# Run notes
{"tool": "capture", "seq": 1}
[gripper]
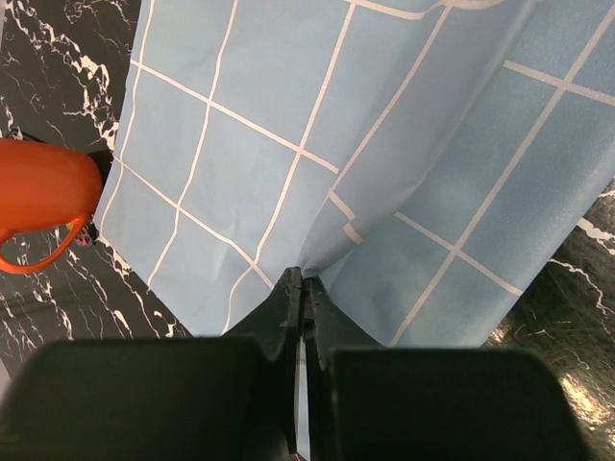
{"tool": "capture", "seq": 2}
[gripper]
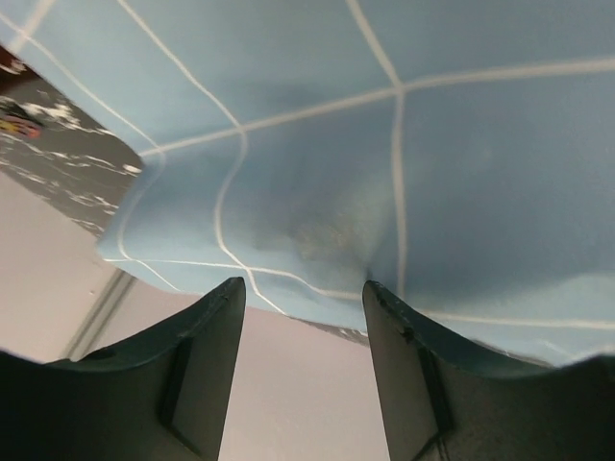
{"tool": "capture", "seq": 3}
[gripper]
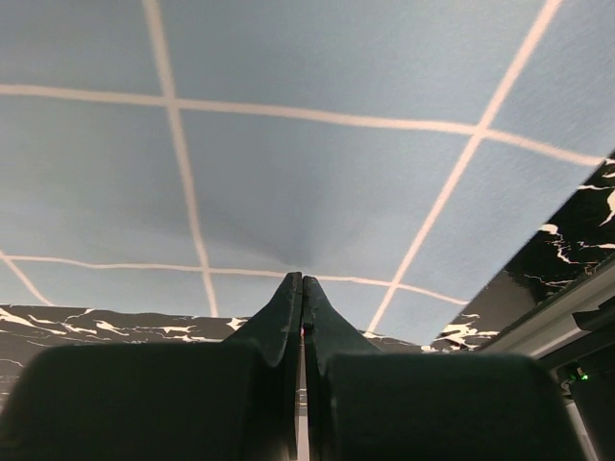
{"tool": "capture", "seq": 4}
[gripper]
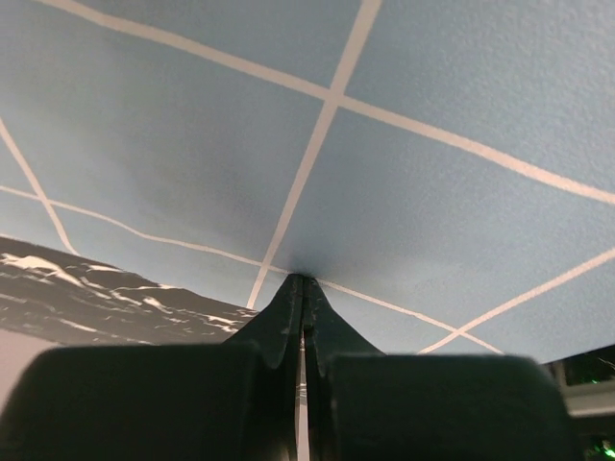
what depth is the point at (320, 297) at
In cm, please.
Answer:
11.3 centimeters
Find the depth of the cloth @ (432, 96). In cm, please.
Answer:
7.5 centimeters
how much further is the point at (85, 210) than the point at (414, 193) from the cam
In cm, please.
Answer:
3.7 centimeters
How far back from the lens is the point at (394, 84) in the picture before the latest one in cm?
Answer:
9.4 centimeters
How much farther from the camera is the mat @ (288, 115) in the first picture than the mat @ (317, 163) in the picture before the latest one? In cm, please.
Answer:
10.7 centimeters
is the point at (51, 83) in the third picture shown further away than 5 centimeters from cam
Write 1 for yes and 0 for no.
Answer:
1
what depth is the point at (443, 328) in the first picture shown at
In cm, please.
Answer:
18.5 centimeters
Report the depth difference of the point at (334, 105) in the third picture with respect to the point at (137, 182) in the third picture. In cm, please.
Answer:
-2.3 centimeters
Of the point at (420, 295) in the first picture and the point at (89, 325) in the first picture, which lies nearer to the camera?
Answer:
The point at (420, 295) in the first picture
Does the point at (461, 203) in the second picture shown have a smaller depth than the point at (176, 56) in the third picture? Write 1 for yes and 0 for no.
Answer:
0
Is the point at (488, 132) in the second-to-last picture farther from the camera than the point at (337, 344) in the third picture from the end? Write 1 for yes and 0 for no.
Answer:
0
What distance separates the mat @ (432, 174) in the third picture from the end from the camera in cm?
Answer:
12.6 centimeters
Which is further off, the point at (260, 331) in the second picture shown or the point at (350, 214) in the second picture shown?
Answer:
The point at (260, 331) in the second picture shown
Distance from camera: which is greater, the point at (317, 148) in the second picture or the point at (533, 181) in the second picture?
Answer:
The point at (317, 148) in the second picture
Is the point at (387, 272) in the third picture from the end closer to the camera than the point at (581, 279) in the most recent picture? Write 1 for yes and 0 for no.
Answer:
0
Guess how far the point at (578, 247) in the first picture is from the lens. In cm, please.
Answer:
15.5 centimeters
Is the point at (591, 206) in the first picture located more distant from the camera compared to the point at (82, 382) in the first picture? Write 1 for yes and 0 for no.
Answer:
1
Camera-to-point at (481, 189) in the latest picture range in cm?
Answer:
9.0 centimeters
